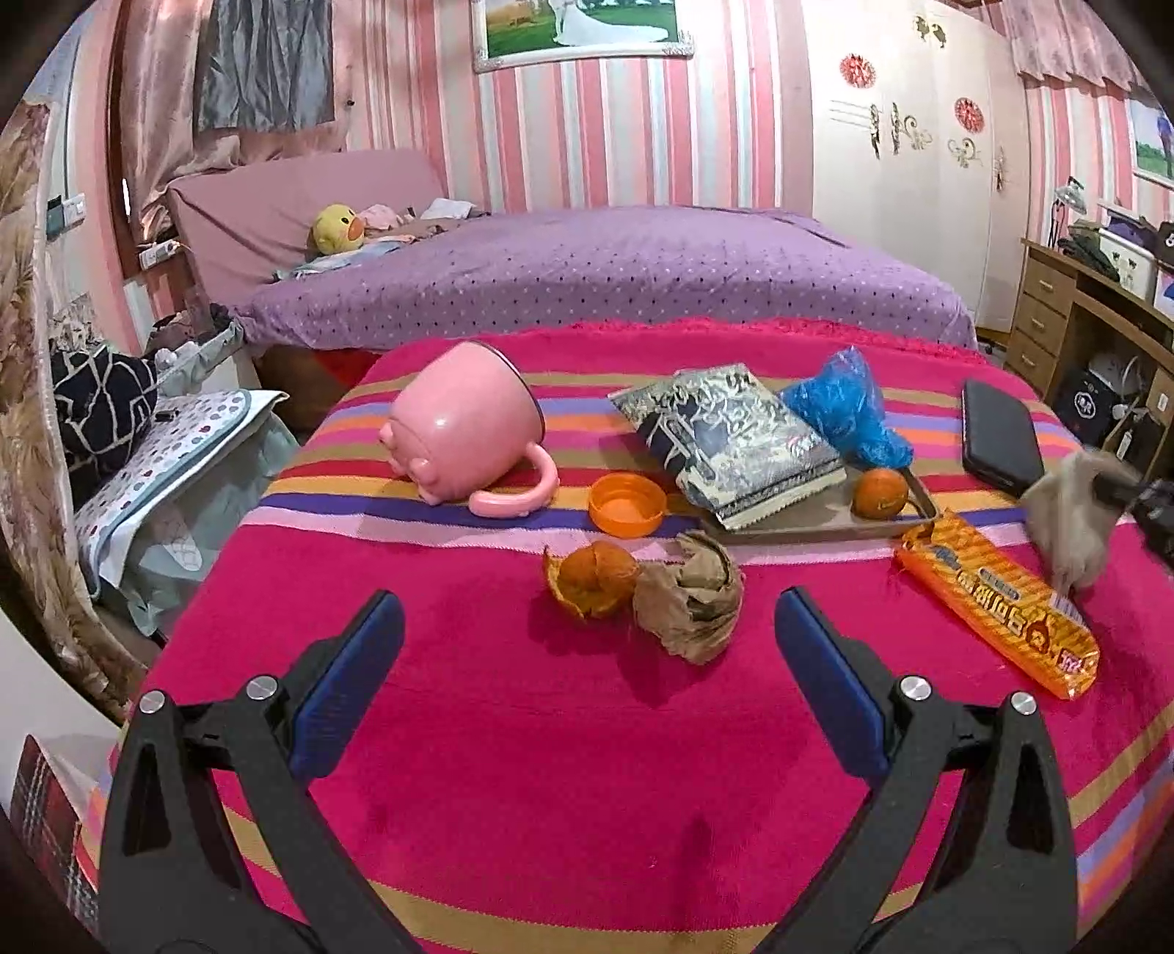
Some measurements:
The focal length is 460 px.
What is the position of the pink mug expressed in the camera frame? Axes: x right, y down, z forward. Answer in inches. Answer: [-2.4, -1.0, 8.8]
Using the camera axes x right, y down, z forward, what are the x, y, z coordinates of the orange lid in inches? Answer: [0.8, 0.8, 9.5]
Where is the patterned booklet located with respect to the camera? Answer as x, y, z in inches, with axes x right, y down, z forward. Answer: [3.2, -0.2, 9.0]
